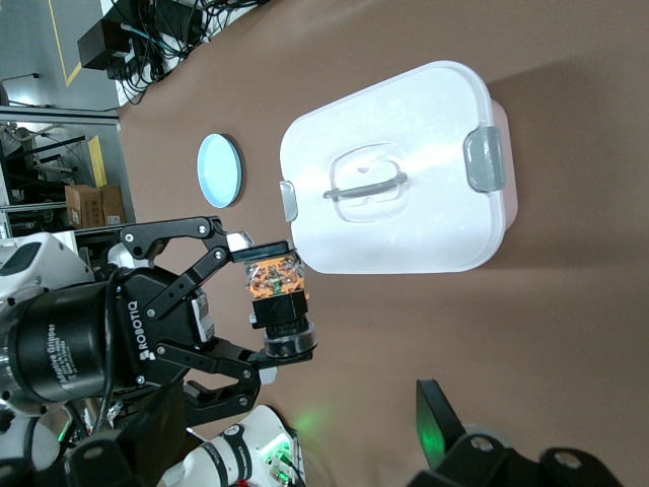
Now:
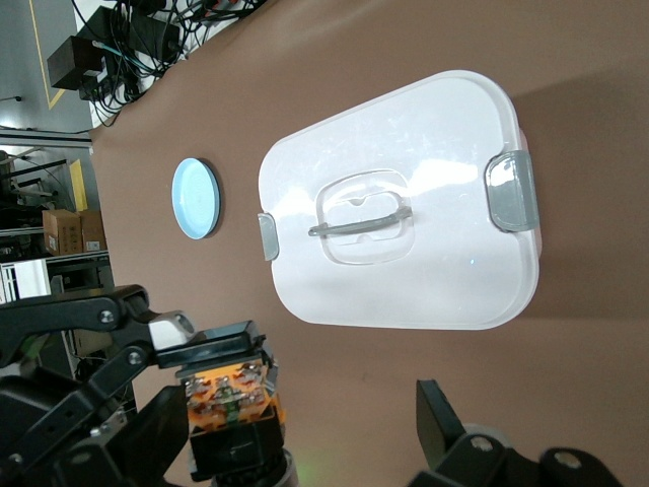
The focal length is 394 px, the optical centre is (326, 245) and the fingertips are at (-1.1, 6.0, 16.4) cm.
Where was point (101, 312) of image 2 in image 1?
[199, 227]
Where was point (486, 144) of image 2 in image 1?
[465, 122]
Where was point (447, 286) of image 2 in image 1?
[434, 237]
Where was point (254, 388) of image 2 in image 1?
[290, 272]
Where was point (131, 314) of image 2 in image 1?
[215, 229]
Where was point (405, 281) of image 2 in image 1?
[401, 234]
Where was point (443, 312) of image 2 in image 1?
[430, 259]
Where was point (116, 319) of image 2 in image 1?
[207, 231]
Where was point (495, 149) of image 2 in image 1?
[472, 126]
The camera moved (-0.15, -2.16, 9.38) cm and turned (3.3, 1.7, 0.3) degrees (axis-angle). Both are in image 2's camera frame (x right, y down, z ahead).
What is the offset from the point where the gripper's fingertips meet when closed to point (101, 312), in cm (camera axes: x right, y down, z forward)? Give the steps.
Same point in image 1: (199, 227)
Lens distortion: small
With the camera's turn undone = (199, 227) rotated by (-3.3, -1.7, -0.3) degrees = (186, 250)
Parallax in x = 186 - 101 = 85 px
Pixels from centre = 186 - 326 = -140 px
Depth = (focal length · move right - pixels from centre · move ahead) / parallax = (394 · (-0.15) - (-140) · 9.38) / 85 = (-59.1 - (-1313.2)) / 85 = 1254.1 / 85 = 14.8 cm
Right of the camera = (x - centre x) · depth / focal length = (101 - 326) · 14.8 / 394 = -8.5 cm
Down from the camera = (y - centre y) · depth / focal length = (312 - 245) · 14.8 / 394 = 2.5 cm
Offset = (right, down, depth) - fingertips = (-8.5, 2.5, 14.8) - (-1.1, 6.0, 16.4) = (-7.4, -3.5, -1.6) cm
Would the fingertips close on that exact spot? no
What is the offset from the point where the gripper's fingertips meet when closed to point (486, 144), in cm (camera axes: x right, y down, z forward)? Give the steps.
Same point in image 1: (465, 122)
Lens distortion: small
With the camera's turn undone = (465, 122) rotated by (-3.3, -1.7, -0.3) degrees = (449, 147)
Parallax in x = 449 - 486 = -37 px
Pixels from centre = 449 - 326 = 123 px
Depth = (focal length · move right - pixels from centre · move ahead) / parallax = (394 · (-0.15) - 123 · 9.38) / (-37) = (-59.1 - 1153.74) / (-37) = -1212.84 / (-37) = 32.8 cm
Right of the camera = (x - centre x) · depth / focal length = (486 - 326) · 32.8 / 394 = 13.3 cm
Down from the camera = (y - centre y) · depth / focal length = (144 - 245) · 32.8 / 394 = -8.4 cm
Offset = (right, down, depth) - fingertips = (13.3, -8.4, 32.8) - (-1.1, 6.0, 16.4) = (14.4, -14.4, 16.4) cm
Would the fingertips close on that exact spot? no
